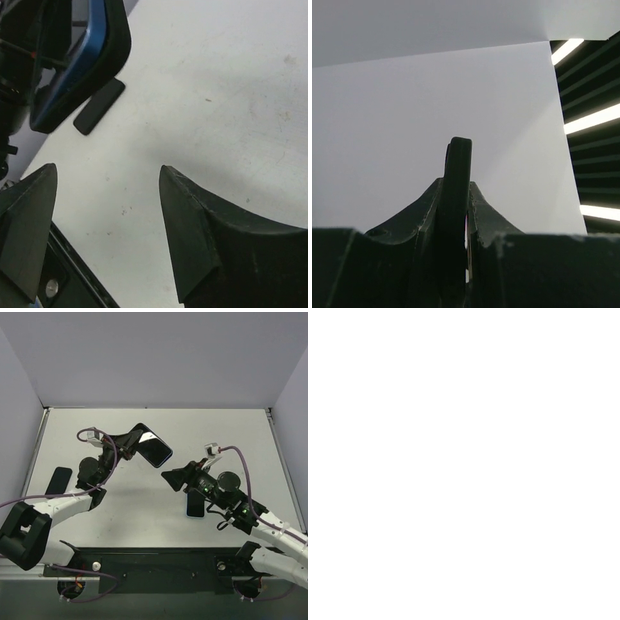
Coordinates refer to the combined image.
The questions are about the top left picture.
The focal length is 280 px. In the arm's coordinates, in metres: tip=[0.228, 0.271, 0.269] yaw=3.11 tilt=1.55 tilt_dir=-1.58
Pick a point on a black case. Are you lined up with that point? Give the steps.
Black case: pixel (119, 28)
Where the gripper would land if lowered vertically: (262, 268)
Error right in the picture ≈ 0.047 m, after correcting for the viewing angle (in raw pixels, the point is left of the landing spot)
Error up in the picture ≈ 0.026 m
Picture right, in the arm's axes = (cos(yaw), sin(yaw)) = (cos(3.11), sin(3.11)) = (-1.000, 0.032)
Picture up, in the arm's axes = (-sin(yaw), cos(yaw)) = (-0.032, -1.000)
Move = error right × picture right + error up × picture up = 0.047 × (-1.000, 0.032) + 0.026 × (-0.032, -1.000) = (-0.048, -0.024) m
Goal = tip + move = (0.228, 0.271) + (-0.048, -0.024) = (0.180, 0.247) m
Distance to move = √((-0.048)² + (-0.024)²) = 0.054 m
Lined up (within 0.02 m)? 0.054 ≥ 0.02, so no
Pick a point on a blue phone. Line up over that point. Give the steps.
Blue phone: pixel (81, 53)
Where the gripper would land if lowered vertically: (262, 268)
Error right in the picture ≈ 0.033 m, after correcting for the viewing angle (in raw pixels, the point is left of the landing spot)
Error up in the picture ≈ 0.014 m
Picture right, in the arm's axes = (cos(yaw), sin(yaw)) = (cos(3.11), sin(3.11)) = (-1.000, 0.032)
Picture up, in the arm's axes = (-sin(yaw), cos(yaw)) = (-0.032, -1.000)
Move = error right × picture right + error up × picture up = 0.033 × (-1.000, 0.032) + 0.014 × (-0.032, -1.000) = (-0.033, -0.013) m
Goal = tip + move = (0.228, 0.271) + (-0.033, -0.013) = (0.195, 0.258) m
Distance to move = √((-0.033)² + (-0.013)²) = 0.035 m
Lined up before moving (within 0.02 m)? 0.035 ≥ 0.02, so no
